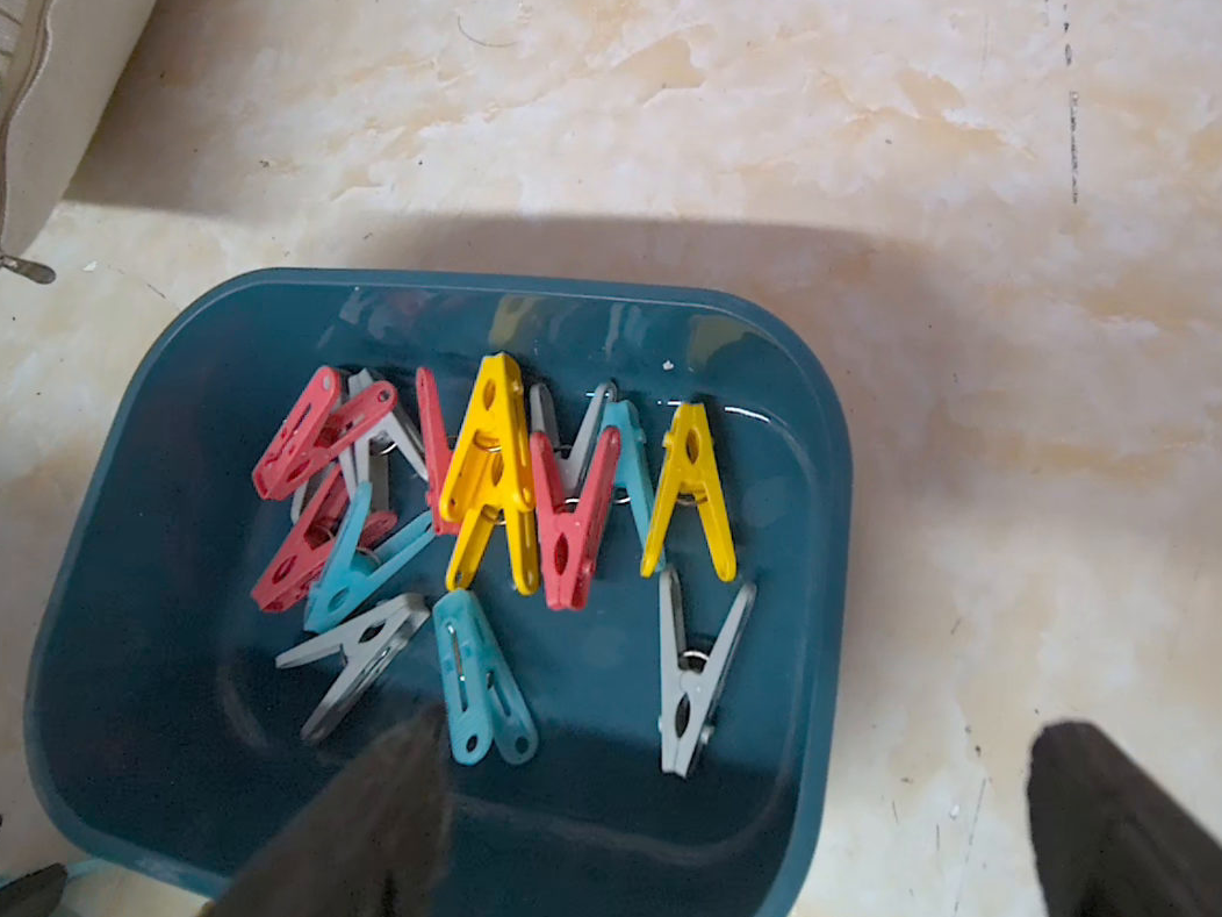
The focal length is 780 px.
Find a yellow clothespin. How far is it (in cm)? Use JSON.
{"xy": [489, 477], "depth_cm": 26.9}
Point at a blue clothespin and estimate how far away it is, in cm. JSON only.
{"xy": [489, 718], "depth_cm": 24.8}
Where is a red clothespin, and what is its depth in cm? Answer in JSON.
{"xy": [303, 553], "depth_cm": 28.7}
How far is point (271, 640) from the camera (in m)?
0.29
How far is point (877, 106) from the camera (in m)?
0.31
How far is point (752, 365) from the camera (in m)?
0.24
